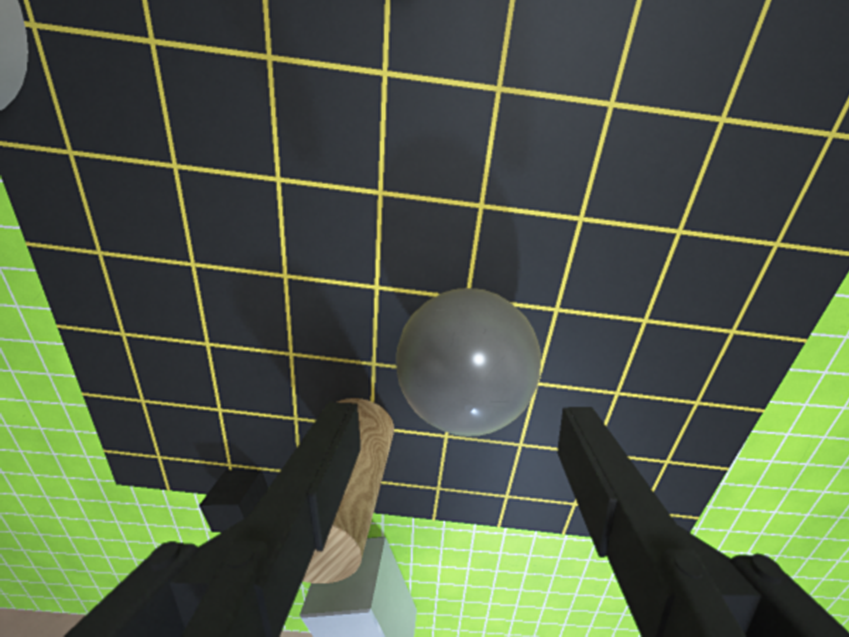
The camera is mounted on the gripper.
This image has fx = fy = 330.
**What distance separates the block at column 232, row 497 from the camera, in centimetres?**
21.6 cm

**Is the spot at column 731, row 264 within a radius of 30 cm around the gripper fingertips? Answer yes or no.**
Yes

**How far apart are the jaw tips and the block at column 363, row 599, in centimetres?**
19.7 cm

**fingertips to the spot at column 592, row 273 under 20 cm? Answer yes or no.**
Yes

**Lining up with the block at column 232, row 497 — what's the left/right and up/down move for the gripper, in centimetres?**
14.6 cm to the left; 10.7 cm down

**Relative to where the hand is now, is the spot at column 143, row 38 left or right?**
Left

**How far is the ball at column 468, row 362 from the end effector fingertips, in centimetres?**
2.3 cm

